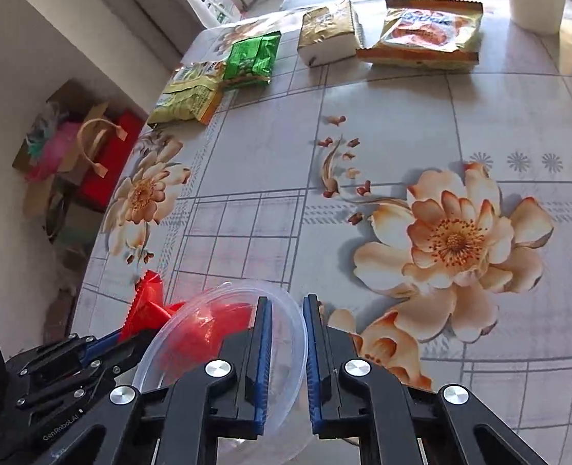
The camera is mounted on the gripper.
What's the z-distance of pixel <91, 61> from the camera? 77.4 centimetres
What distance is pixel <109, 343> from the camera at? 16.5 centimetres
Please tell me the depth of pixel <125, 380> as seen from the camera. 18.9 centimetres
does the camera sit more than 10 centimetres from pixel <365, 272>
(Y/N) Y
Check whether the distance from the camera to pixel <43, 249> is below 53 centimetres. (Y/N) N
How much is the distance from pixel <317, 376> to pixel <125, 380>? 18.2 centimetres
